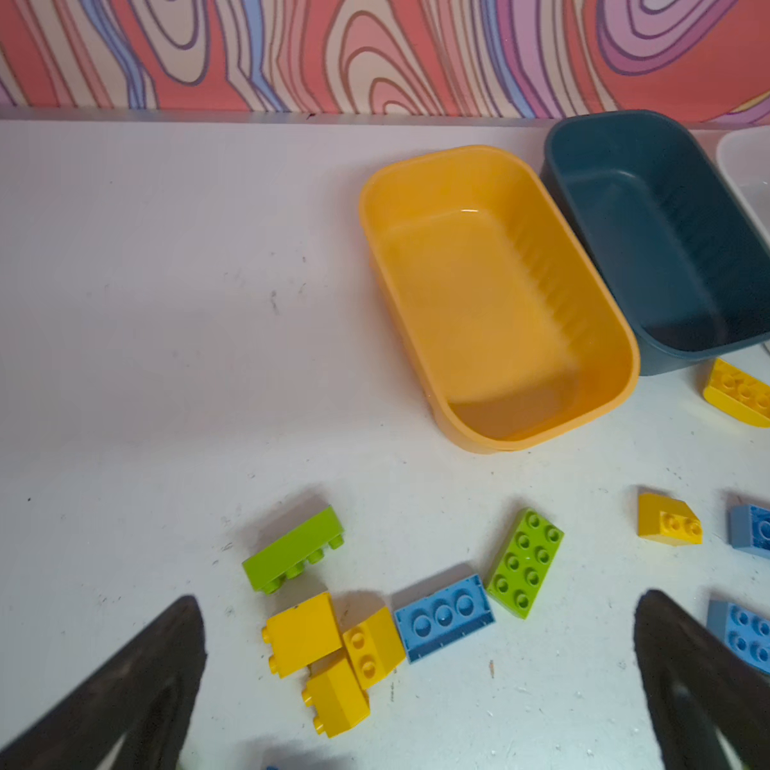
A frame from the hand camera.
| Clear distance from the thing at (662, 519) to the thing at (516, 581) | 6.9 cm |
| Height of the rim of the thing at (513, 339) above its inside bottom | 6.2 cm |
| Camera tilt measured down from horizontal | 68° |
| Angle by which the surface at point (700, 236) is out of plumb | 10° |
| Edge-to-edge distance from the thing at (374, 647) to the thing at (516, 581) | 6.7 cm |
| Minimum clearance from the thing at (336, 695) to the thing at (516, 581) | 9.8 cm |
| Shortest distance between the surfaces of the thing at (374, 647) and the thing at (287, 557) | 4.4 cm |
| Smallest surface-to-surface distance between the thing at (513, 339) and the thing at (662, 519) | 6.7 cm |
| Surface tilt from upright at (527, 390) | 90° |
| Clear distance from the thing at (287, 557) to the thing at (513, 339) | 8.8 cm |
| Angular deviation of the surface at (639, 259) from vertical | 89° |
